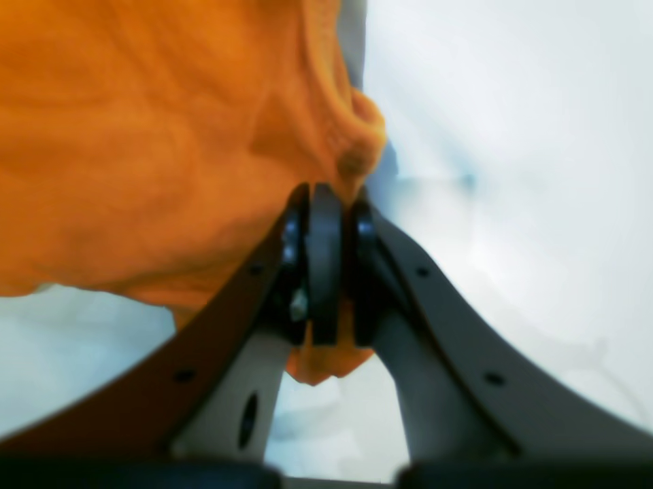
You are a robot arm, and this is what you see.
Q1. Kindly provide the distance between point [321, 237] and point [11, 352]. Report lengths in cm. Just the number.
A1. 20.9

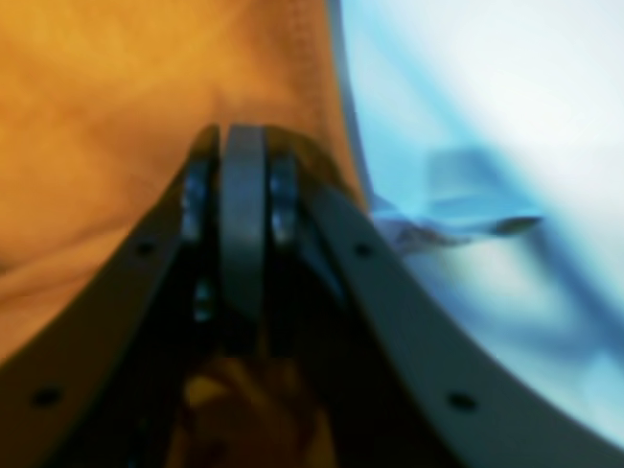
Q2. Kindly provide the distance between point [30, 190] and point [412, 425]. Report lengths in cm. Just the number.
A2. 12.1

